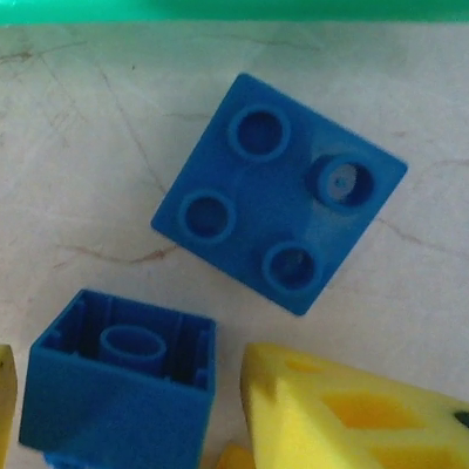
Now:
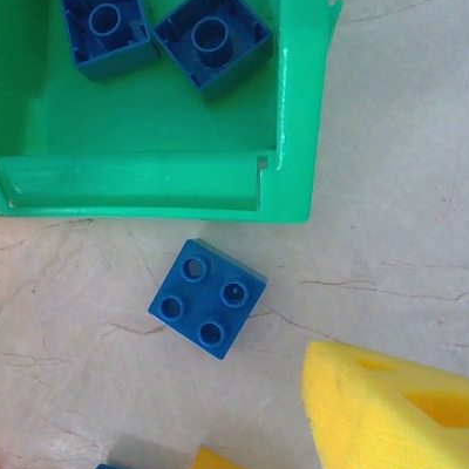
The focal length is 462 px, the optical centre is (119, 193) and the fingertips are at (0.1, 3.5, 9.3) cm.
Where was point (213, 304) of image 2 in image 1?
[298, 207]
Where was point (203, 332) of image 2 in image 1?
[276, 265]
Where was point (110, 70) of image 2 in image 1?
out of view
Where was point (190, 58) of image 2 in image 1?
out of view
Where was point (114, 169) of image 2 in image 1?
out of view
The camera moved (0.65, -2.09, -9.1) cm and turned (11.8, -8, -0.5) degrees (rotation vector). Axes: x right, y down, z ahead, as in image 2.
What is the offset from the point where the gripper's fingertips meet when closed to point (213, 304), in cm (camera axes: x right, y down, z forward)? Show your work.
In image 1: (298, 207)
Lens distortion: small
With the camera's turn undone = (298, 207) rotated by (-11.8, 8, 0.5) degrees = (383, 311)
Parallax in x = 383 - 213 = 170 px
Pixels from centre = 383 - 119 = 264 px
Depth = (focal length * move right - pixels from centre * move ahead) / parallax = (462 * 0.65 - 264 * (-9.1)) / 170 = (300.3 - (-2402.4)) / 170 = 2702.7 / 170 = 15.9 cm
Right of the camera = (x - centre x) * depth / focal length = (213 - 119) * 15.9 / 462 = 3.2 cm
Down from the camera = (y - centre y) * depth / focal length = (304 - 193) * 15.9 / 462 = 3.8 cm
From the fingertips = (right, down, depth) - fingertips = (3.2, 3.8, 15.9) - (0.1, 3.5, 9.3) = (3.1, 0.3, 6.6) cm
Between the fingers? no
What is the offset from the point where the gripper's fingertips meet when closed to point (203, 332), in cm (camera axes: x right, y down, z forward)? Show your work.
In image 1: (276, 265)
Lens distortion: small
With the camera's turn undone = (276, 265) rotated by (-11.8, 8, 0.5) degrees = (363, 377)
Parallax in x = 363 - 203 = 160 px
Pixels from centre = 363 - 119 = 244 px
Depth = (focal length * move right - pixels from centre * move ahead) / parallax = (462 * 0.65 - 244 * (-9.1)) / 160 = (300.3 - (-2220.4)) / 160 = 2520.7 / 160 = 15.8 cm
Right of the camera = (x - centre x) * depth / focal length = (203 - 119) * 15.8 / 462 = 2.9 cm
Down from the camera = (y - centre y) * depth / focal length = (332 - 193) * 15.8 / 462 = 4.8 cm
From the fingertips = (right, down, depth) - fingertips = (2.9, 4.8, 15.8) - (0.1, 3.5, 9.3) = (2.8, 1.3, 6.5) cm
Between the fingers? no
